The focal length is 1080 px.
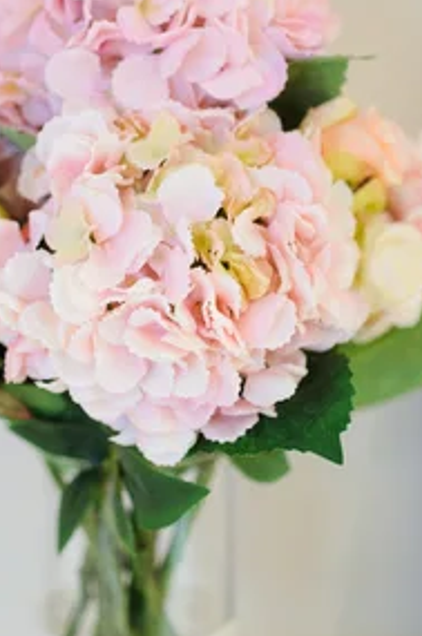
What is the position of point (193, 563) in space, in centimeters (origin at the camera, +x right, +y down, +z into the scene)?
(-1, 19, 85)

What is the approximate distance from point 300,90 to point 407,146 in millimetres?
85

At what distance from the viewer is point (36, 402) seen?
73 cm

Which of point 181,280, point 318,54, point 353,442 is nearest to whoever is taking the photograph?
point 181,280

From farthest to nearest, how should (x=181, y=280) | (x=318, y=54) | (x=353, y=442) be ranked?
(x=353, y=442)
(x=318, y=54)
(x=181, y=280)

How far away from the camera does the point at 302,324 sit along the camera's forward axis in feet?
2.13

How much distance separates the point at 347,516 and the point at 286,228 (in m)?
0.51

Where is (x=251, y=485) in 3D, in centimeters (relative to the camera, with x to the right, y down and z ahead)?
(4, 16, 106)

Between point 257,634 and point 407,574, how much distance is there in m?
0.16

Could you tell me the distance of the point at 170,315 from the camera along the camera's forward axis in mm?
608

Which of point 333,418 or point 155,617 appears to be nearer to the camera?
point 333,418

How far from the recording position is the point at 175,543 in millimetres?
807

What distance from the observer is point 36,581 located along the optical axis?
104 cm

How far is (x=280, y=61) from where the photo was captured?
0.68m

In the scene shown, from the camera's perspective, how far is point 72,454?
2.49 ft

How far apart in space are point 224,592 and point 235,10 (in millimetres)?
458

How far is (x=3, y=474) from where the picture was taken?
1.03 metres

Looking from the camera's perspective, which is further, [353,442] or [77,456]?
[353,442]

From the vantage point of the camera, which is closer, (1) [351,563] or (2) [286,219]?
(2) [286,219]

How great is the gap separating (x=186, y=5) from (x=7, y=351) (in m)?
0.24

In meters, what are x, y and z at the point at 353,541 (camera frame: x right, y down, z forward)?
(0.14, 0.22, 1.08)

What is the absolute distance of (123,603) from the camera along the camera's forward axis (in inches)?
31.4

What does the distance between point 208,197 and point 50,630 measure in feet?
1.35
